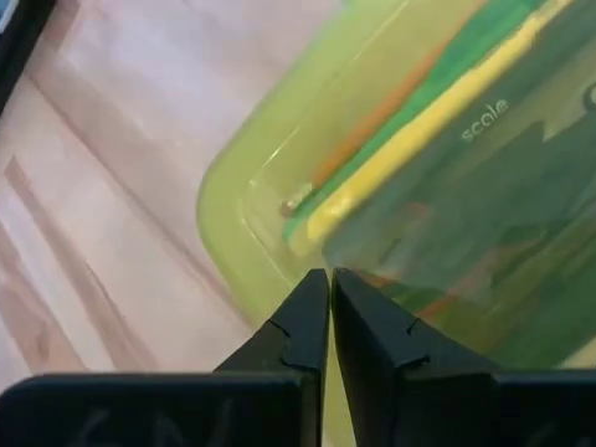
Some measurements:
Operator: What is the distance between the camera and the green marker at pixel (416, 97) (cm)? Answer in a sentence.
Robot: The estimated depth of the green marker at pixel (416, 97) from the camera is 15.9 centimetres.
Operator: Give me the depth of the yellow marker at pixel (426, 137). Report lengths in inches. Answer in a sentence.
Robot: The depth of the yellow marker at pixel (426, 137) is 6.1 inches.
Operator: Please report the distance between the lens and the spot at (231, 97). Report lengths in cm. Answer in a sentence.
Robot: Along the camera's viewing axis, the spot at (231, 97) is 21.0 centimetres out.
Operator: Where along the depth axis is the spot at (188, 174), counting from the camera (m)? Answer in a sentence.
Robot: Along the camera's viewing axis, the spot at (188, 174) is 0.218 metres out.
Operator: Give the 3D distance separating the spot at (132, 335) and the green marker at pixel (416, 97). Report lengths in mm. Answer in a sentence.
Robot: The Euclidean distance from the spot at (132, 335) to the green marker at pixel (416, 97) measures 189 millimetres.
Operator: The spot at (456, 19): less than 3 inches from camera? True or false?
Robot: false
